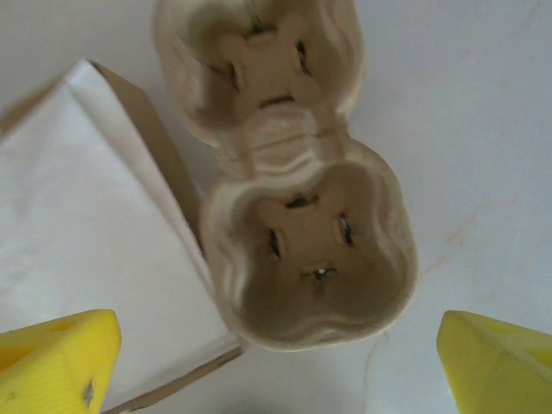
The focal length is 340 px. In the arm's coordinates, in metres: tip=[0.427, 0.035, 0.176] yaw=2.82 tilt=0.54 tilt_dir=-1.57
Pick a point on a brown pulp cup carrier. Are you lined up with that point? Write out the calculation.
Brown pulp cup carrier: pixel (302, 224)
Going straight down, the gripper lands at: (313, 269)
Offset right in the image ≈ -0.007 m
Offset up in the image ≈ 0.027 m
Image right, in the arm's axes = (cos(yaw), sin(yaw)) = (cos(2.82), sin(2.82)) = (-0.949, 0.316)
Image up, in the arm's axes = (-sin(yaw), cos(yaw)) = (-0.316, -0.949)
Move = offset right × image right + offset up × image up = -0.007 × (-0.949, 0.316) + 0.027 × (-0.316, -0.949) = (-0.002, -0.028) m
New position = tip + move = (0.427, 0.035) + (-0.002, -0.028) = (0.425, 0.007) m
Length of the move = √((-0.002)² + (-0.028)²) = 0.028 m
Lined up (within 0.02 m)? 0.028 ≥ 0.02, so no
